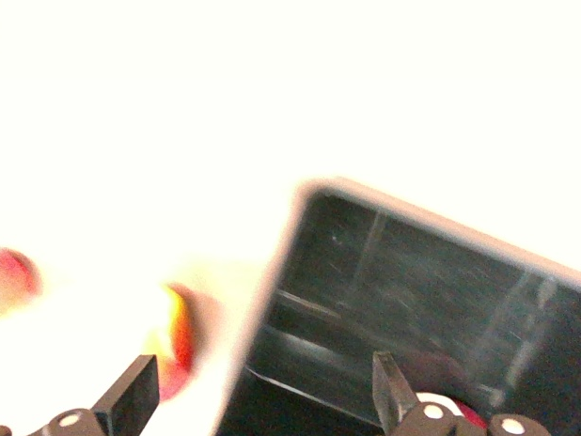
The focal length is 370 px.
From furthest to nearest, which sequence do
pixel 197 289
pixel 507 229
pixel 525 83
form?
pixel 197 289 > pixel 507 229 > pixel 525 83

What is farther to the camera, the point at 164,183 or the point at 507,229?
the point at 164,183

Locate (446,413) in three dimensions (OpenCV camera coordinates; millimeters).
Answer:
(44, 56, 102)

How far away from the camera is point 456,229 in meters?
0.299

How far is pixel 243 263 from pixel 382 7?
9.26 inches

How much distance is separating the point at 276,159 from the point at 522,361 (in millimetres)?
282

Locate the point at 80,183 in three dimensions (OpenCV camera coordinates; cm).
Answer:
(-19.8, -3.2, 34.1)

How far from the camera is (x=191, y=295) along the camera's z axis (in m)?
0.356

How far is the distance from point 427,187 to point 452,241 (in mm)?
51

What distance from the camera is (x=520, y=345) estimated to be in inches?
12.48

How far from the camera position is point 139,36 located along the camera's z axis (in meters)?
0.295

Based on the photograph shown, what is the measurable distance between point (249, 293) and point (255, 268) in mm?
27

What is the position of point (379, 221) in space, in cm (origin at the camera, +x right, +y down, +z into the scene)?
(7.4, 0.3, 30.6)

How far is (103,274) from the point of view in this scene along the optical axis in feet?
1.199

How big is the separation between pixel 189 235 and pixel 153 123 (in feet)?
0.340

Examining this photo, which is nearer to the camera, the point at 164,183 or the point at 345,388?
the point at 164,183

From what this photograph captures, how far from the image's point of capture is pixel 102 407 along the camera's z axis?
0.113m

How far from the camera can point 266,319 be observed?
350 mm

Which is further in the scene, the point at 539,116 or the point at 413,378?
the point at 413,378

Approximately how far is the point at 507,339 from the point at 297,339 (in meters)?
0.188

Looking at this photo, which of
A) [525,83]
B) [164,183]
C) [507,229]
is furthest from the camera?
[164,183]

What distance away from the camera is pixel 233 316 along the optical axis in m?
0.356

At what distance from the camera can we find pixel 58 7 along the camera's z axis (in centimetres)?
29.9
